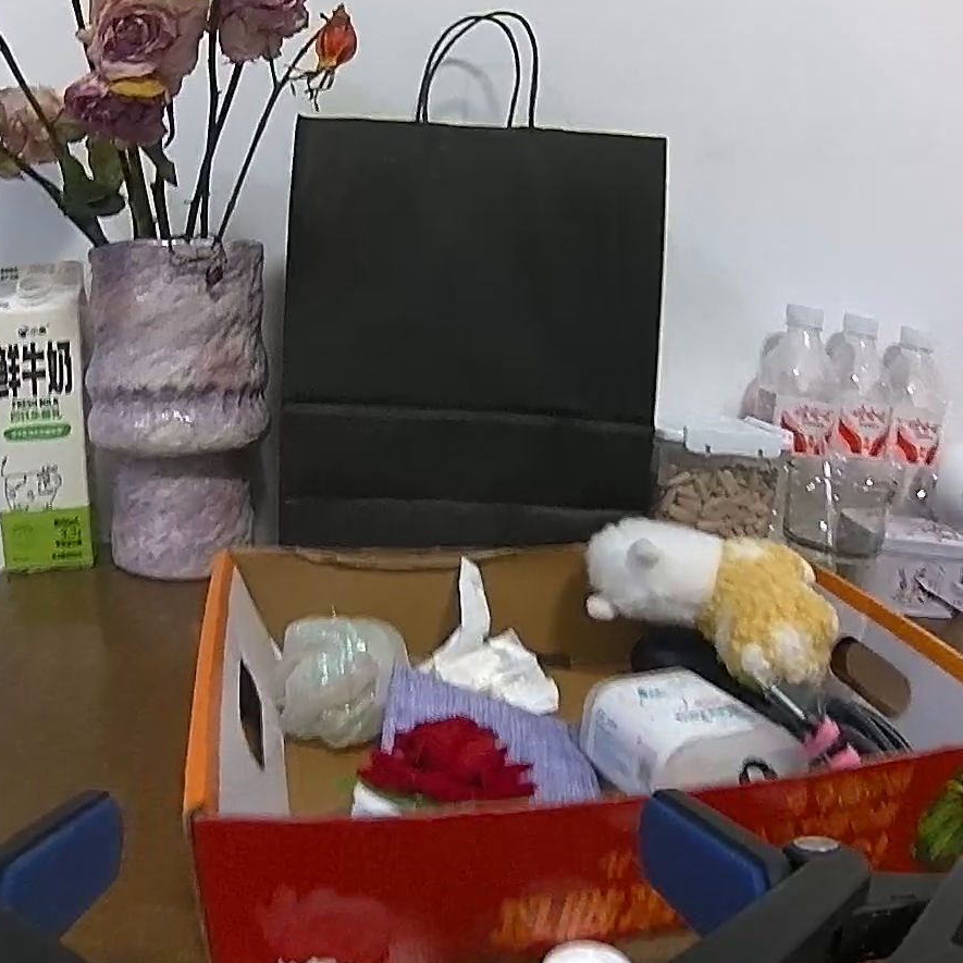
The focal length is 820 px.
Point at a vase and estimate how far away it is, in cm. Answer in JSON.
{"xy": [173, 312], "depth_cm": 50.2}
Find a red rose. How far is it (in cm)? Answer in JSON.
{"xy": [452, 760], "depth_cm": 28.4}
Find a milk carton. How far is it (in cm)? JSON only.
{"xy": [35, 416], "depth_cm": 55.5}
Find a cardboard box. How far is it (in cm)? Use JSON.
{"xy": [294, 877], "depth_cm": 21.6}
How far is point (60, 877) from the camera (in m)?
0.117
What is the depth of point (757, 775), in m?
0.279
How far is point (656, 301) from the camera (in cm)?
49.8
